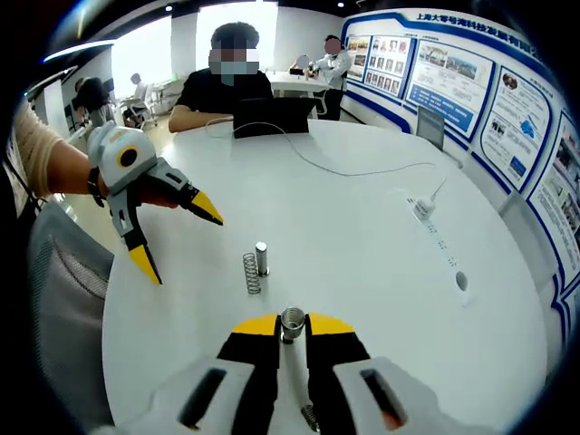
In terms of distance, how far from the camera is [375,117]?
8.448 feet

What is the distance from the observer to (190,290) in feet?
0.665

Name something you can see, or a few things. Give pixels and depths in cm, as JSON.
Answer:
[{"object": "laptop", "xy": [273, 117], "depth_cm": 47.9}]

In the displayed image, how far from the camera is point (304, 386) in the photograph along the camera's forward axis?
145mm

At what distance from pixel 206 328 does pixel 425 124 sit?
6.343ft

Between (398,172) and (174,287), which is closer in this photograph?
(174,287)

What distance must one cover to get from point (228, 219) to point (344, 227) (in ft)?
0.600

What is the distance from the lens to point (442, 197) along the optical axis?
41.1 centimetres

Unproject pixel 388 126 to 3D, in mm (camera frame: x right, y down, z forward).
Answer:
(1424, -1473, 2351)

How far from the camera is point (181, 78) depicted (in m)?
2.629

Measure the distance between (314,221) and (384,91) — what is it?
3.096 metres

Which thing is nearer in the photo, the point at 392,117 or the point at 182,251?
the point at 182,251

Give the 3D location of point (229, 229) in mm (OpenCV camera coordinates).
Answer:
(-95, 8, 272)

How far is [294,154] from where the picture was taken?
1.434 feet

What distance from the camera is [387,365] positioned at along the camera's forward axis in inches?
1.87

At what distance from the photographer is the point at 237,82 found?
0.605 m

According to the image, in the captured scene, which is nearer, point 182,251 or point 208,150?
point 182,251

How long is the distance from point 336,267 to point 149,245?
0.928 feet
